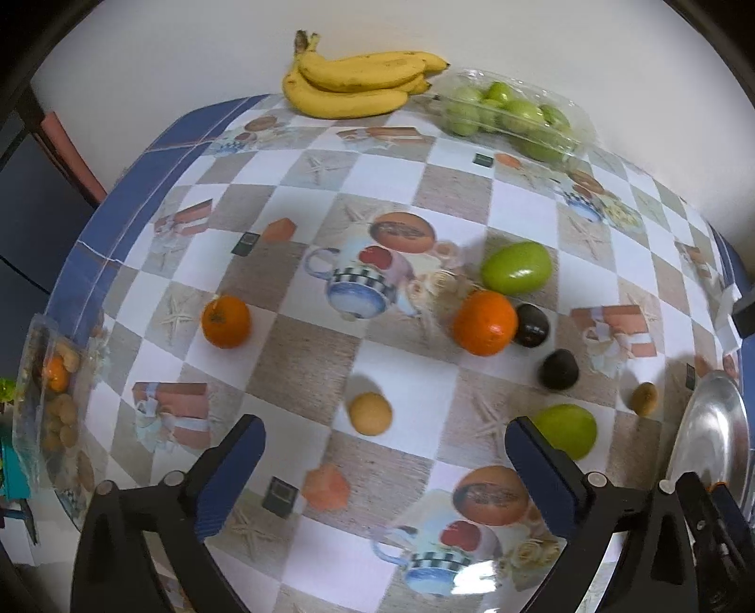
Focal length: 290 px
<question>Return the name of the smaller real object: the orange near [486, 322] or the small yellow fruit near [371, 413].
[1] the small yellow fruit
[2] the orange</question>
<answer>1</answer>
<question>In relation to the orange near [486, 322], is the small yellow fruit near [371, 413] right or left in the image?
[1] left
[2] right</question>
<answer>1</answer>
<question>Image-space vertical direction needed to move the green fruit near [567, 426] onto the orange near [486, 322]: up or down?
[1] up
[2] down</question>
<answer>1</answer>
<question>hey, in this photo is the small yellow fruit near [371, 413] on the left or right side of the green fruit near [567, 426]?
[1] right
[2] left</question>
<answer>2</answer>
